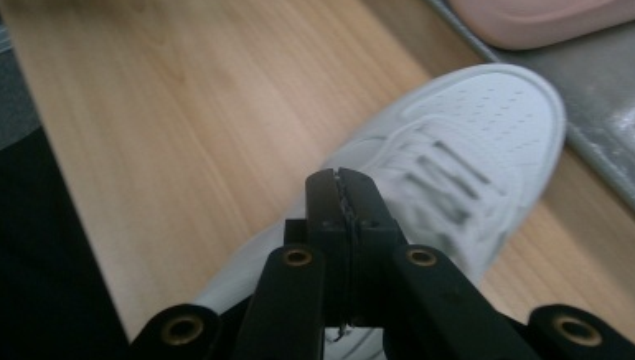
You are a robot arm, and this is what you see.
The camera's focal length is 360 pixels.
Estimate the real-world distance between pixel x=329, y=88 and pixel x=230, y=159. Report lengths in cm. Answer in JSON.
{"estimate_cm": 8.8}
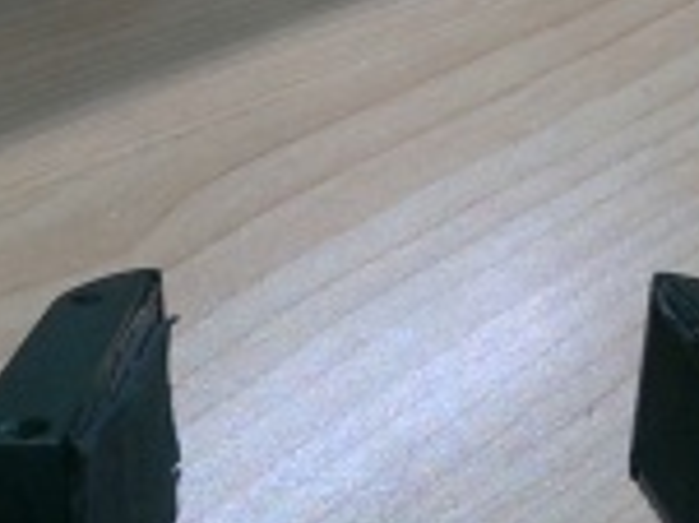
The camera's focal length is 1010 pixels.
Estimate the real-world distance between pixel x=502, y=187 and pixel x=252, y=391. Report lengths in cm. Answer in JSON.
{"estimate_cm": 6.9}
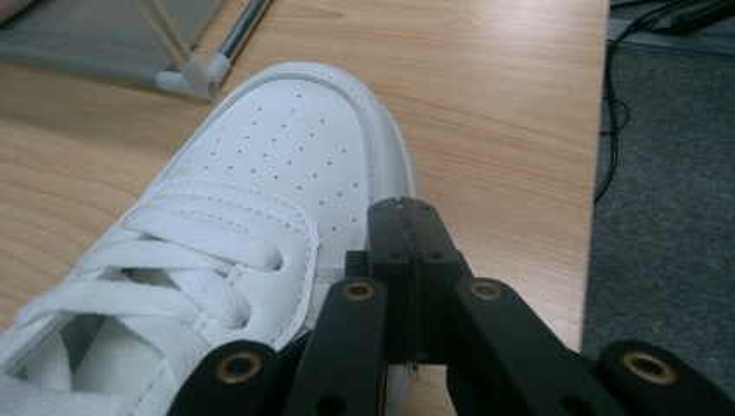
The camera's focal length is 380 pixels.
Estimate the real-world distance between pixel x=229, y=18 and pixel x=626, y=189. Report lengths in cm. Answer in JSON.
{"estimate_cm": 88.5}
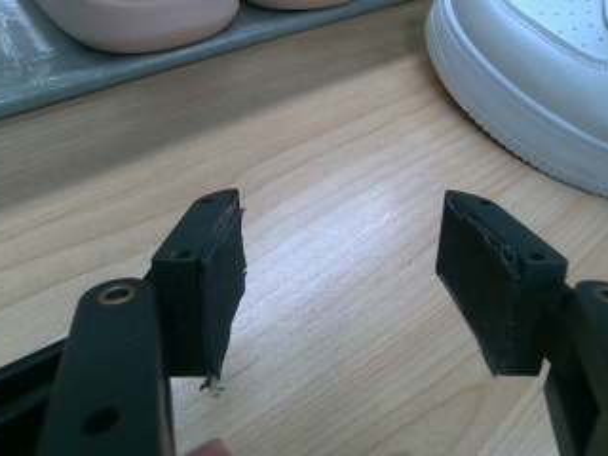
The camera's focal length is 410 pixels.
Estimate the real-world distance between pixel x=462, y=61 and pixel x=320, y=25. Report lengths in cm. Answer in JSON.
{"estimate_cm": 8.8}
